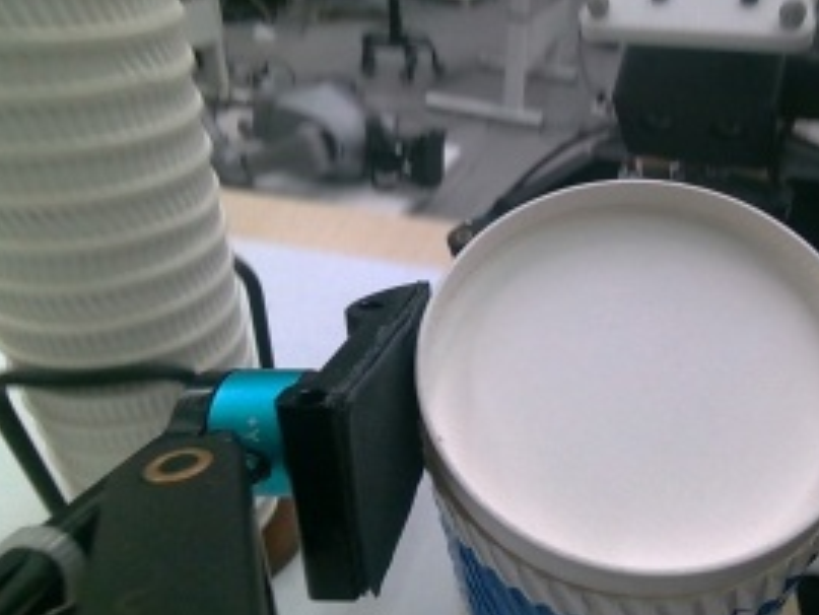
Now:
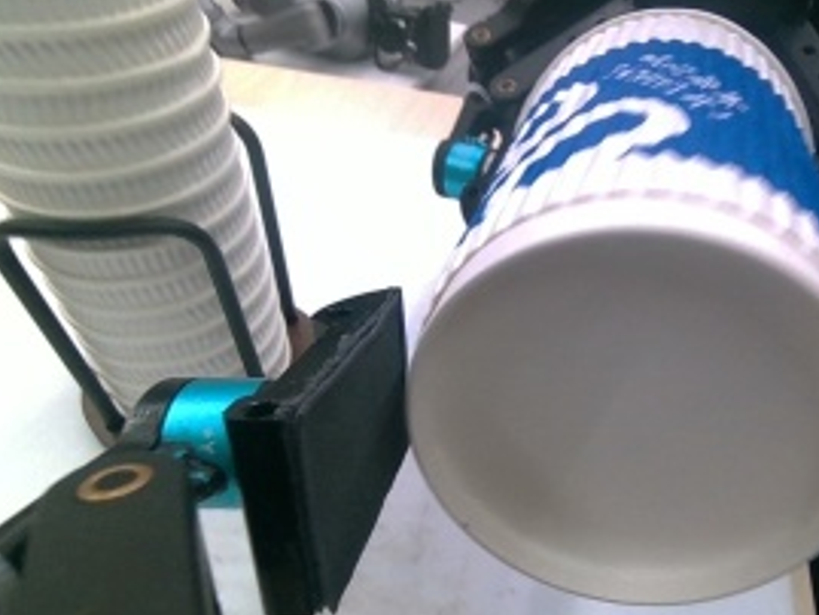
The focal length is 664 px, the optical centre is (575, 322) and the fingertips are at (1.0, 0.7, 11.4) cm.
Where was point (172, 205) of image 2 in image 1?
[171, 351]
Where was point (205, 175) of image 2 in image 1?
[205, 320]
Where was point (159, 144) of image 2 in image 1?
[163, 294]
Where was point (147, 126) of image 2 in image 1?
[153, 278]
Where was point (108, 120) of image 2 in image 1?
[115, 275]
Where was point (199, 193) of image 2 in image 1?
[198, 337]
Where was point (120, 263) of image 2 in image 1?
[114, 409]
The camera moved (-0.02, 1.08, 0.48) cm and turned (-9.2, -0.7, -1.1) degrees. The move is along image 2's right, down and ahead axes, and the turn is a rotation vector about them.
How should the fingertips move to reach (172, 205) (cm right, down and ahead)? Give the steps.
Same point in image 1: (171, 351)
Lens distortion: small, but there's too little parallax to triangulate reliably
Depth: about 22.4 cm
Right of the camera: about -13.8 cm
Down from the camera: about -4.0 cm
Offset = (right, down, depth) - fingertips = (-13.8, -4.0, 22.4) - (1.0, 0.7, 11.4) = (-14.8, -4.7, 11.0) cm
Between the fingers? no
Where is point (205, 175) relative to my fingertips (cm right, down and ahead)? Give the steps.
Same point in image 1: (205, 320)
Lens distortion: small, but there's too little parallax to triangulate reliably
Depth: about 23.0 cm
Right of the camera: about -13.0 cm
Down from the camera: about -5.2 cm
Offset = (right, down, depth) - fingertips = (-13.0, -5.2, 23.0) - (1.0, 0.7, 11.4) = (-14.0, -5.9, 11.6) cm
Between the fingers? no
